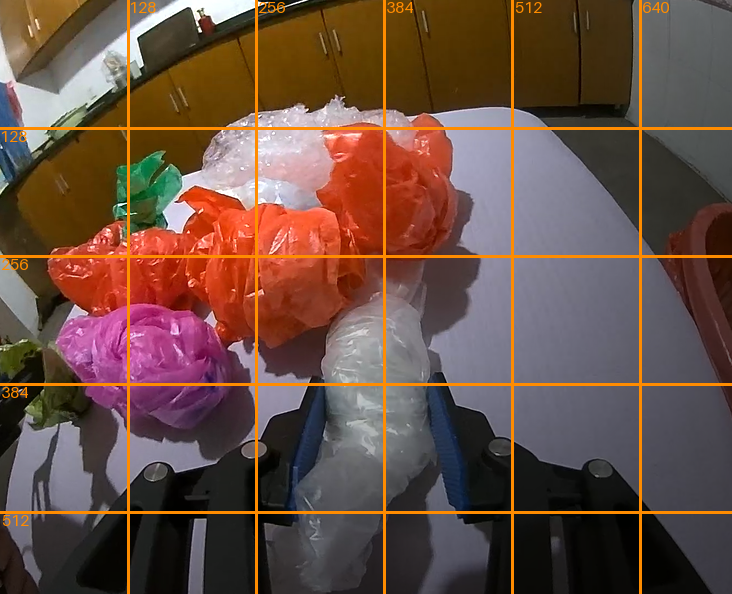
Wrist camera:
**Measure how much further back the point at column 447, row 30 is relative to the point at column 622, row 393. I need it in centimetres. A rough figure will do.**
97 cm.

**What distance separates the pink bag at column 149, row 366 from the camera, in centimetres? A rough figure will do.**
12 cm.

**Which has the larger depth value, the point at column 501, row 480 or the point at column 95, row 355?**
The point at column 95, row 355.

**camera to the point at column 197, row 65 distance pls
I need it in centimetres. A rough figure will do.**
113 cm.

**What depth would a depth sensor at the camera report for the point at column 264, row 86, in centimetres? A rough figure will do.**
126 cm.

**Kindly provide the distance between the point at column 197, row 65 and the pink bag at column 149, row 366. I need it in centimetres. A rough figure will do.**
163 cm.

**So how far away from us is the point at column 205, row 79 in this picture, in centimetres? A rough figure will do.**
119 cm.

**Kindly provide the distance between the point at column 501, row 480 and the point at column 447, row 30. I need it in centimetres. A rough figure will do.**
159 cm.

